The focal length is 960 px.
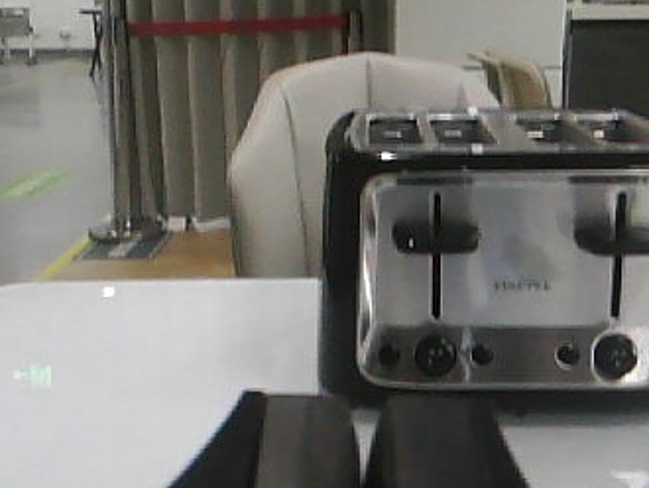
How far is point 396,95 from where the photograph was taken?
154.8cm

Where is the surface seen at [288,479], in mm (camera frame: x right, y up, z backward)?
(-4, -24, -98)

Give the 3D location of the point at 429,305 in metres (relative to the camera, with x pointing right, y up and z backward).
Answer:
(0.068, -0.040, -0.619)

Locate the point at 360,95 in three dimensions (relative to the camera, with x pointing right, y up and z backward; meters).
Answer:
(0.059, 0.238, -1.542)

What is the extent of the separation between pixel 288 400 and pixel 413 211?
1.626ft

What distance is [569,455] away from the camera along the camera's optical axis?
1.937 ft

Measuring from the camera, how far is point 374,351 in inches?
24.58

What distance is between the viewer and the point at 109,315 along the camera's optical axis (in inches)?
33.69

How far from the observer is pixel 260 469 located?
0.323ft

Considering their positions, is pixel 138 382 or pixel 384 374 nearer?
pixel 384 374

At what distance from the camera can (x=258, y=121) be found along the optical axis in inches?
58.41

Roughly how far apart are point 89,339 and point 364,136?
0.965 feet

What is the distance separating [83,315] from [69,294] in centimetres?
6.9

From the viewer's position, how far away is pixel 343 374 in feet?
2.08

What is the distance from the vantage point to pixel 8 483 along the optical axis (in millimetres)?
573

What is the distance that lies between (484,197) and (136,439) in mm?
270

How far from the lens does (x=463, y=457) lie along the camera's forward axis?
0.333ft

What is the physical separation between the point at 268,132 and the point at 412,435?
4.507 ft

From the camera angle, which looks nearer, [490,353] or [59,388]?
[490,353]
